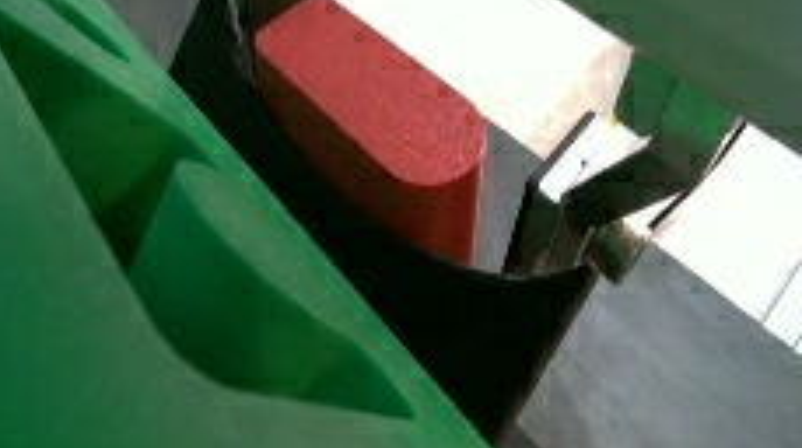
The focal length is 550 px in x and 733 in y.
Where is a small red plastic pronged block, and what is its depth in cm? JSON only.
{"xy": [408, 148], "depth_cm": 11.2}
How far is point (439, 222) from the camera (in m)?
0.111
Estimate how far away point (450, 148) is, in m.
0.111
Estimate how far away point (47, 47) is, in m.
0.078
